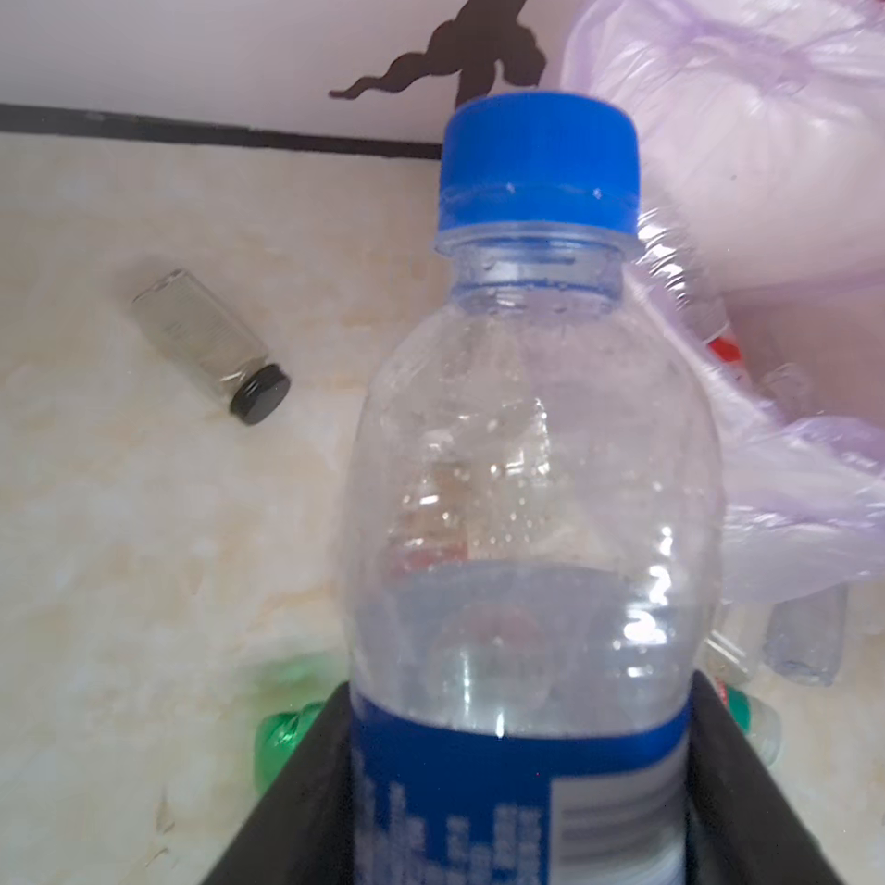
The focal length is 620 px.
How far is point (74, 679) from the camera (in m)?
0.35
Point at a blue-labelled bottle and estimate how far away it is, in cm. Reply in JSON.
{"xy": [534, 487], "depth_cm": 7.7}
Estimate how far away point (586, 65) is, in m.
0.30
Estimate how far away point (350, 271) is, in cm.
51.4
